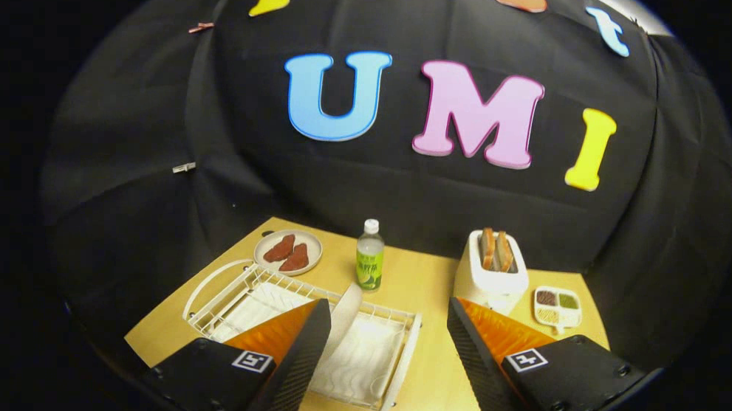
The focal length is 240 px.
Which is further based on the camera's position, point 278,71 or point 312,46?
point 278,71

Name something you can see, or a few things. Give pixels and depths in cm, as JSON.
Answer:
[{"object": "small dish", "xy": [288, 251], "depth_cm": 64.8}, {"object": "little divided tray", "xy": [557, 308], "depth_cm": 41.7}, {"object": "bottle", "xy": [370, 264], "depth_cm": 50.0}, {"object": "toaster", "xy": [490, 266], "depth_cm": 42.5}, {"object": "white dish rack", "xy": [388, 366], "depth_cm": 34.6}]

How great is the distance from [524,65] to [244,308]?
1.011 m

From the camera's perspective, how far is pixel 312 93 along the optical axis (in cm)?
63.8

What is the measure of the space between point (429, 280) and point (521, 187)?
0.418 m

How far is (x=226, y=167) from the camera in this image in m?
0.839

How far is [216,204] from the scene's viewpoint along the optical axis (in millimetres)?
903

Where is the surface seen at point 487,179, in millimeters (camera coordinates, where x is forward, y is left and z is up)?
(633, -350, 87)

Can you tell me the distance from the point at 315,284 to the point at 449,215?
452 mm

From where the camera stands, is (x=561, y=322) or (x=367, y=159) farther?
(x=367, y=159)

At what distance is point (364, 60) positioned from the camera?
1.840ft

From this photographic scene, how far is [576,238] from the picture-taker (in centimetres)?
63.4

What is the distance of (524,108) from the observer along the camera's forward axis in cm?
51.1

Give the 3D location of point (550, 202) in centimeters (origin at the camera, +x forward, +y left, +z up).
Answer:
(60.8, -58.3, 1.1)

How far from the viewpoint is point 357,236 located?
825mm

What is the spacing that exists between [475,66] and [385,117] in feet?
1.007

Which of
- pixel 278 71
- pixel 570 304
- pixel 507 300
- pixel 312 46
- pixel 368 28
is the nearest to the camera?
pixel 507 300

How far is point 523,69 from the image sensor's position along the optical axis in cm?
46.1
